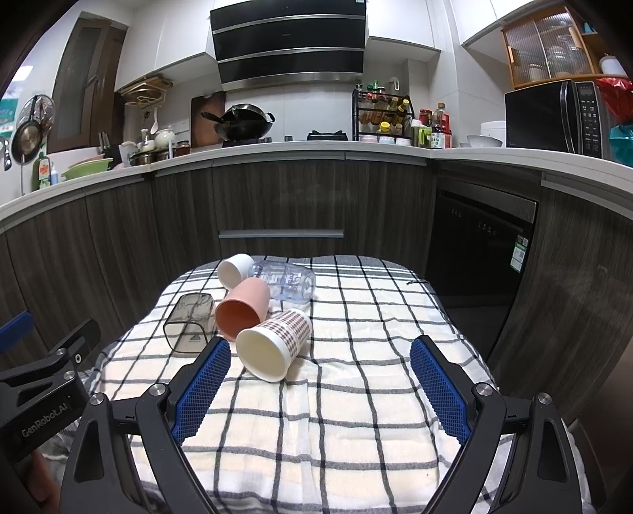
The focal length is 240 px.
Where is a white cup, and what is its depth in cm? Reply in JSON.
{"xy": [234, 269], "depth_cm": 47.0}
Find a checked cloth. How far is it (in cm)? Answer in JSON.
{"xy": [356, 395], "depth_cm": 26.2}
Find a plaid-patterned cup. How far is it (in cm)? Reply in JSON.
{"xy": [277, 342], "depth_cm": 26.0}
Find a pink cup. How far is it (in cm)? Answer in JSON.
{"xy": [243, 308], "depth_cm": 36.0}
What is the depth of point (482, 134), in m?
0.824
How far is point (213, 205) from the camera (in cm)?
105.3
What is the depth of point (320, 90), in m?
1.265
